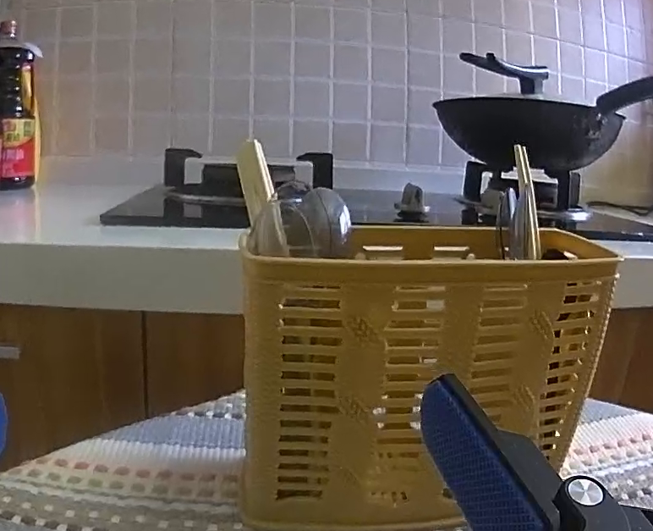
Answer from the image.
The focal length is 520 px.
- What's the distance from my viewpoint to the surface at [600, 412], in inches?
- 14.4 in
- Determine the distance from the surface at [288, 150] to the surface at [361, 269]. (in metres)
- 0.783 m
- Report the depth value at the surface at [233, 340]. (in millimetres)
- 391 mm
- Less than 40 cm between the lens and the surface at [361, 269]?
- Yes
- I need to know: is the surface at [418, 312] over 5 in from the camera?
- Yes
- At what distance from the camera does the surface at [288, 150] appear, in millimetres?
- 957 mm
